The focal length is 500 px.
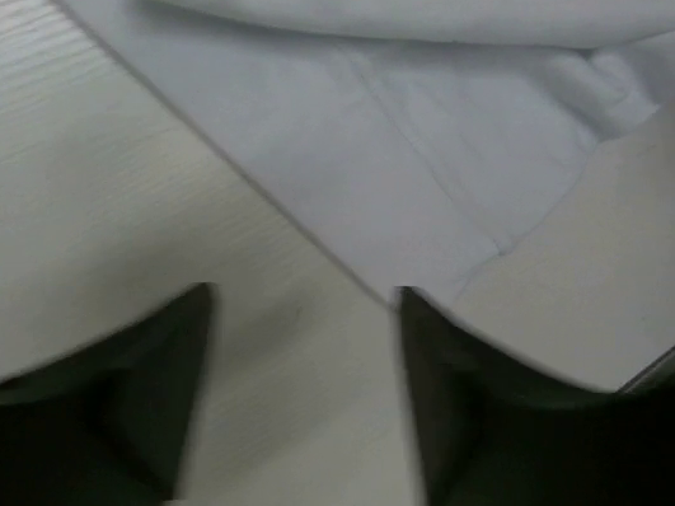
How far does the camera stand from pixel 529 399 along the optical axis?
72 mm

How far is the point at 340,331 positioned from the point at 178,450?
0.426ft

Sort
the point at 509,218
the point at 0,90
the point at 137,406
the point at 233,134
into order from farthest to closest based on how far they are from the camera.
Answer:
the point at 509,218 > the point at 233,134 > the point at 0,90 > the point at 137,406

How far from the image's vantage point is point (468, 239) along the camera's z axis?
0.903 feet

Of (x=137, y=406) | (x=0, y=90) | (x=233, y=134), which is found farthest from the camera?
(x=233, y=134)

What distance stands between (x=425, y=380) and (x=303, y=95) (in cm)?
14.4

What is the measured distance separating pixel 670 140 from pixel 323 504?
12.23 inches

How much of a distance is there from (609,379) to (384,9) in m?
0.295

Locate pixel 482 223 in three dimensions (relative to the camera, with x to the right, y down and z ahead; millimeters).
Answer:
(80, -17, 277)

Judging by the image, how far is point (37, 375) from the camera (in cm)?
8.3

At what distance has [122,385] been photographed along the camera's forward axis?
95 mm

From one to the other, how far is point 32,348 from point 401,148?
186mm

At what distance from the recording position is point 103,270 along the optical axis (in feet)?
0.667

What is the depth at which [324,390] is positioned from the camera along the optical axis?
0.857 feet

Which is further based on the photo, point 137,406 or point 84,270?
point 84,270

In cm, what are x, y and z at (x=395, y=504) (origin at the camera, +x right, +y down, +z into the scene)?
(3.4, 14.8, 29.8)

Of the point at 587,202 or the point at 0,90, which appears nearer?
the point at 0,90

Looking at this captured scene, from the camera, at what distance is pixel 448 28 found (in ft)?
0.744

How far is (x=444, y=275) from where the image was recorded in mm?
274

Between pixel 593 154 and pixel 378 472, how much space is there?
0.225 metres

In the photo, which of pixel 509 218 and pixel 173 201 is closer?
pixel 173 201

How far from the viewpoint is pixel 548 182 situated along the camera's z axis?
0.289 meters

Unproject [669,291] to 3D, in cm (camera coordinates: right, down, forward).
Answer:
(23.7, 2.7, 36.2)
